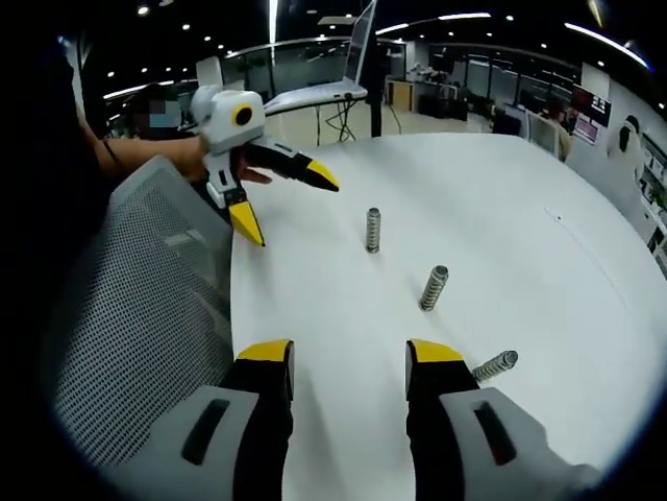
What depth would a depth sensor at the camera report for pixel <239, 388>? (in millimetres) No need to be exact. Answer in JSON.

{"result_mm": 62}

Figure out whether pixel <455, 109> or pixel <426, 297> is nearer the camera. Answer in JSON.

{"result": "pixel <426, 297>"}

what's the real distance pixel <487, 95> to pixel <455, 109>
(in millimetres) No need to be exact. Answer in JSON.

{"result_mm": 916}

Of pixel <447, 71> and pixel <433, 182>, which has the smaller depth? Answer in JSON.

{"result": "pixel <433, 182>"}

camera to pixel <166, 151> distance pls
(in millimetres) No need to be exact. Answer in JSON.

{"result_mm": 224}

